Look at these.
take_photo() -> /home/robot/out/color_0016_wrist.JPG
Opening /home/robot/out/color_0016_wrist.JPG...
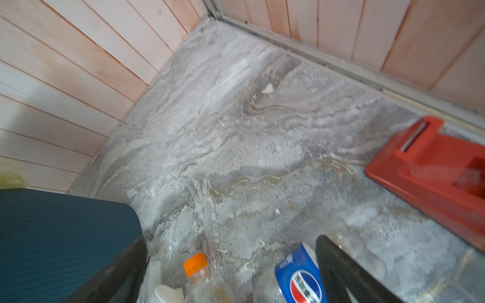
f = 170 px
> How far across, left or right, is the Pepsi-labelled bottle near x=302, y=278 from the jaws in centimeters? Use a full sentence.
The left-right offset of the Pepsi-labelled bottle near x=302, y=278 with respect to the end effector is 6.8 cm to the right.
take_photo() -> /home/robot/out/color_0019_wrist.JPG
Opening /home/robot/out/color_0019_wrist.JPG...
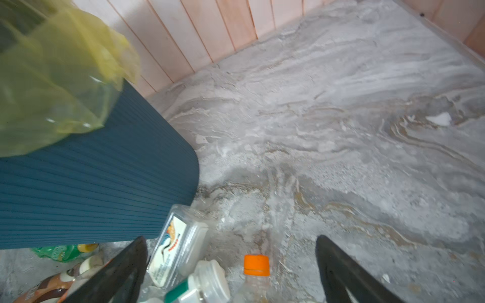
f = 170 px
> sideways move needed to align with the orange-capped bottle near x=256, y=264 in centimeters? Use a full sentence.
With respect to the gripper tips, the lateral displacement of the orange-capped bottle near x=256, y=264 is 3.1 cm to the right.
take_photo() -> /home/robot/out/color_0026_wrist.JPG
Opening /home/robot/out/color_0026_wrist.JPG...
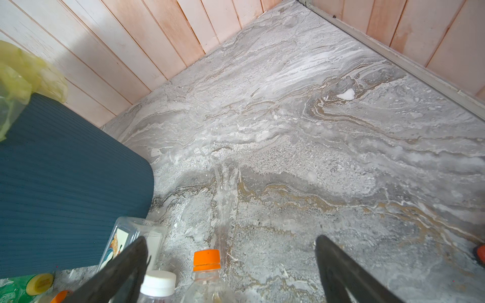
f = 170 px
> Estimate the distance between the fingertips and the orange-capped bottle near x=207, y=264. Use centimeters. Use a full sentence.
From the end effector fingertips to the orange-capped bottle near x=207, y=264 it is 11.9 cm.
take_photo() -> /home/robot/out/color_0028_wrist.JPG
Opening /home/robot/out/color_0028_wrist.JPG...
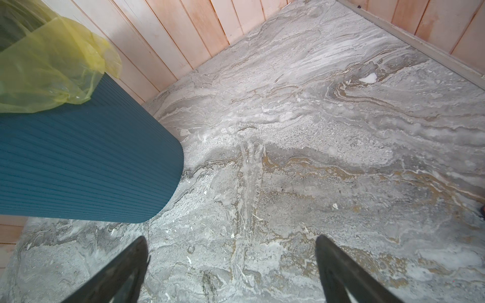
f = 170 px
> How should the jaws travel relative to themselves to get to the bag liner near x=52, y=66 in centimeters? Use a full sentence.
In the end effector's own frame, reaching the bag liner near x=52, y=66 takes a move of 17.1 cm to the left, 8.1 cm up and 12.2 cm forward.
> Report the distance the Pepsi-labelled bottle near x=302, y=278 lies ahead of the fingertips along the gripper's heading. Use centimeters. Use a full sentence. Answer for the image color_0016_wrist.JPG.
The forward offset of the Pepsi-labelled bottle near x=302, y=278 from the gripper's fingertips along the gripper's pointing direction is 2.8 cm.
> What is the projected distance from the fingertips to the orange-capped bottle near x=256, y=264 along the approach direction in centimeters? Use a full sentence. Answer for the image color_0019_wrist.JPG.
The axial distance from the jaws to the orange-capped bottle near x=256, y=264 is 5.3 cm.
